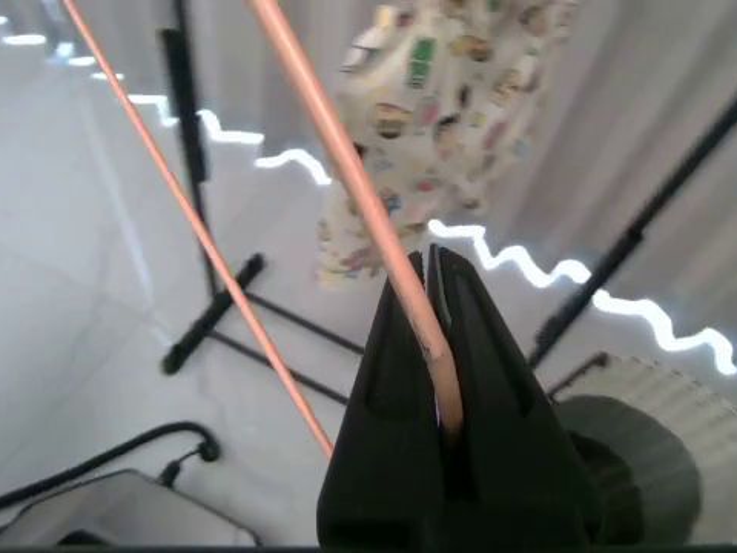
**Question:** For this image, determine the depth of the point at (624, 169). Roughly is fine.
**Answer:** about 4 feet

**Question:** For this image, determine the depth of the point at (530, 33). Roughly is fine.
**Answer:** about 2 feet

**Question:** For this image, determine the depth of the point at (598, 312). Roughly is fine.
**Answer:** about 5 feet

